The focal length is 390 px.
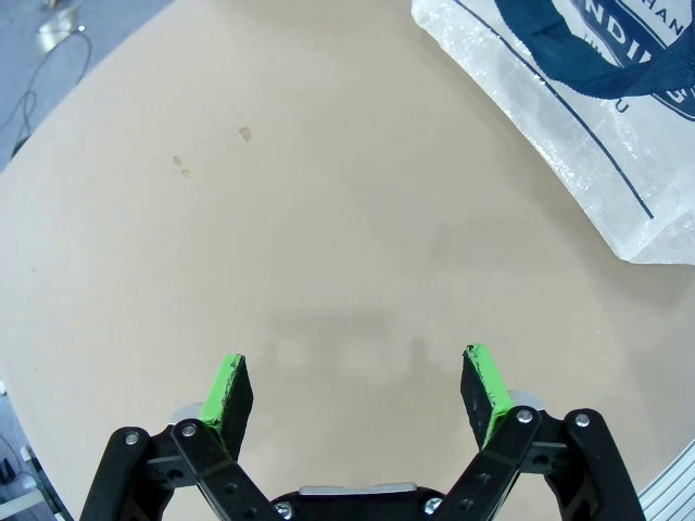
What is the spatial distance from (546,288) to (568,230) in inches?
1.68

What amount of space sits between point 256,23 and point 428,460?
0.362 meters

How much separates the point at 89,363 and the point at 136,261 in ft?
0.329

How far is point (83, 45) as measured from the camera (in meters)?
1.317

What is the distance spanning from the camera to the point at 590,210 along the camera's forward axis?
0.764 feet

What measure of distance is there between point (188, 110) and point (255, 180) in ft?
0.303

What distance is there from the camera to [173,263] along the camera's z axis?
27.0cm

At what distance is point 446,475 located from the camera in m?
0.232

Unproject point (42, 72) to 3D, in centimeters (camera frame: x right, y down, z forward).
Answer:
(-150.3, -95.8, 134.6)

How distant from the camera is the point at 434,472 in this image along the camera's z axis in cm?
23.3

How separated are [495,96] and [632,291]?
0.168 m

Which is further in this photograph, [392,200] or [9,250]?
[9,250]

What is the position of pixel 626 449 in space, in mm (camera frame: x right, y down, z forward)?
(205, 135, 214)

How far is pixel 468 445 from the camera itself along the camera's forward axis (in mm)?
232

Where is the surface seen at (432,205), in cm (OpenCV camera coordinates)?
(5.6, -3.9, 25.0)

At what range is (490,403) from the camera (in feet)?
0.345

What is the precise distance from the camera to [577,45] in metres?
0.162

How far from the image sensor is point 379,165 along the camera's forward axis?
257 mm

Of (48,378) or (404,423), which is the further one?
(48,378)

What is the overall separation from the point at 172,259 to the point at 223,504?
23.2cm

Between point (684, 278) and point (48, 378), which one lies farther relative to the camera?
point (48, 378)
